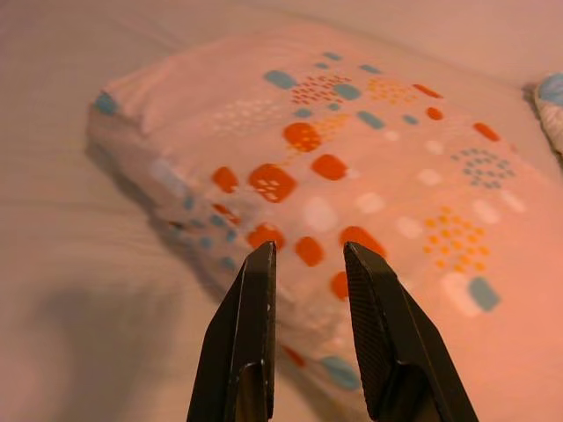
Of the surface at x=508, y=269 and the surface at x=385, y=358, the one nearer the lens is the surface at x=385, y=358.
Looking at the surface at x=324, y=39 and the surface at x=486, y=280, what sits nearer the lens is the surface at x=486, y=280.
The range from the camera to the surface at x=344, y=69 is 39 centimeters.
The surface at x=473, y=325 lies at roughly 25 centimeters from the camera.
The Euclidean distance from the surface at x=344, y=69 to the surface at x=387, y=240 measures 22 centimeters.
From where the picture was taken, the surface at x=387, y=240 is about 27 centimeters away.
